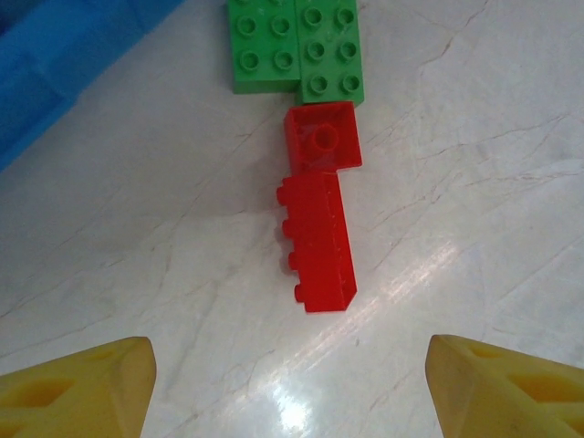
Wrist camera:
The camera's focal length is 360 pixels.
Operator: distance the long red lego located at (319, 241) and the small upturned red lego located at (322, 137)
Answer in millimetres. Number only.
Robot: 52
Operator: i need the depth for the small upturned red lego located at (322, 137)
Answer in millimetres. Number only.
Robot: 174
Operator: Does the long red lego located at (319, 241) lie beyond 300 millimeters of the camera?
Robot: No
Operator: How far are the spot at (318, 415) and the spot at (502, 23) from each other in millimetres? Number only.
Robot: 250
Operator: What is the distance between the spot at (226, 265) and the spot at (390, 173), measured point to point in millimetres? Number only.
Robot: 102
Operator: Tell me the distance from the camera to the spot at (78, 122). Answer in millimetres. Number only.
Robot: 173
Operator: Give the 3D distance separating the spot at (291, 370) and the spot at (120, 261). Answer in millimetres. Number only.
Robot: 105
